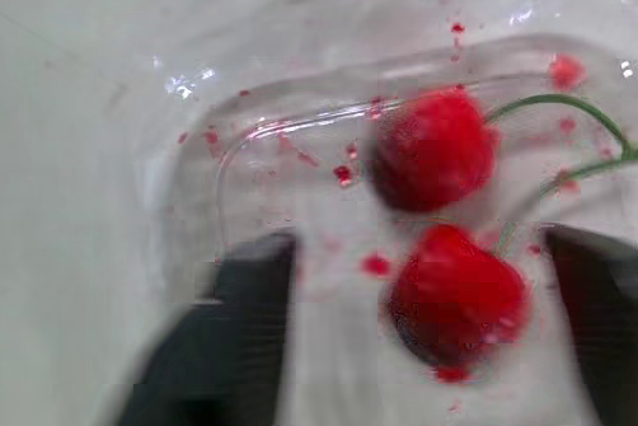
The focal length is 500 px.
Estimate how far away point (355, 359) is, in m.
0.124
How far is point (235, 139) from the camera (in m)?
0.130
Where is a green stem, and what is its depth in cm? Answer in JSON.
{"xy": [633, 153], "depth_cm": 12.4}
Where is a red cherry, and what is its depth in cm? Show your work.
Position in the image: (432, 150)
Edge pixels: (375, 185), (483, 121)
Size in pixels = √((483 - 375)² + (185 - 121)²) = 126 px
True size ≈ 3.1 cm
Distance = focal length × true size / size in pixels = 500 × 3.1 / 126 = 12.3 cm
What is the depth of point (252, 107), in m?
0.130
